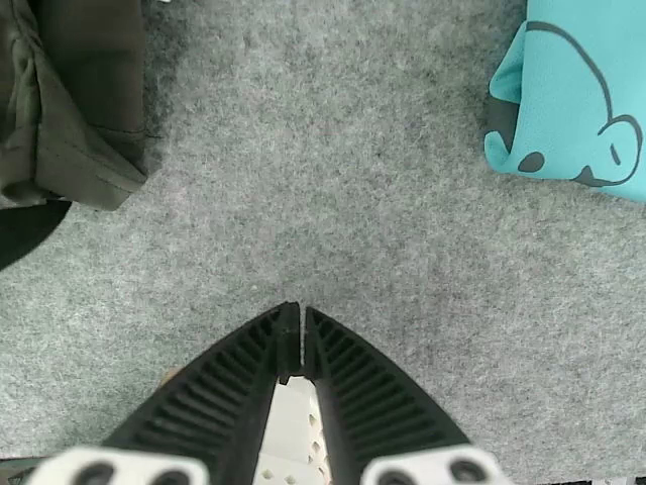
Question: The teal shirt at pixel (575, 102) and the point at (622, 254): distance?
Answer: approx 9.2 centimeters

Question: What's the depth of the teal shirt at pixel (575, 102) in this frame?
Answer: It's 17.1 centimeters away.

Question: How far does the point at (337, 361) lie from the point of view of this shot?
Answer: Looks like 10.8 centimeters.

